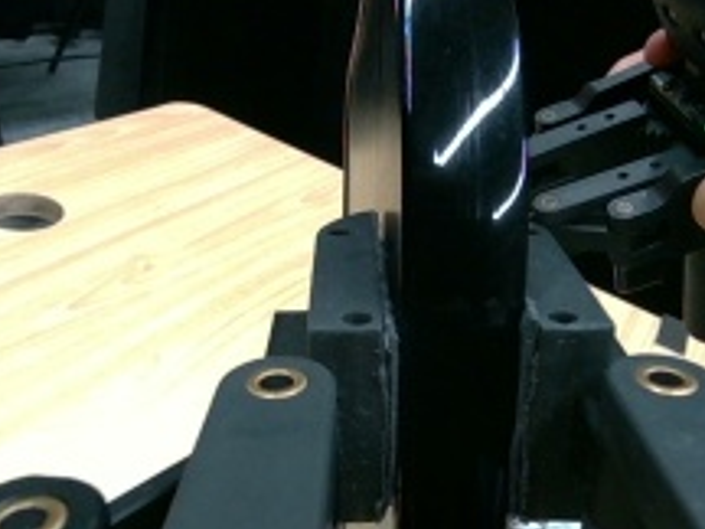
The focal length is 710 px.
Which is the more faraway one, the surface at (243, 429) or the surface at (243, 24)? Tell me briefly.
It's the surface at (243, 24).
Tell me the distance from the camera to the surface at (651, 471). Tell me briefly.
The surface at (651, 471) sits about 6.2 cm away.
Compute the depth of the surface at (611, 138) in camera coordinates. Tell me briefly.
The surface at (611, 138) sits about 22.9 cm away.
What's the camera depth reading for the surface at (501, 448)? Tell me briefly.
The surface at (501, 448) sits about 8.5 cm away.
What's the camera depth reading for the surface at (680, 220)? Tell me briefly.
About 19.9 cm from the camera.
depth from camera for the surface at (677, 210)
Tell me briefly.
It's about 19.7 cm away.
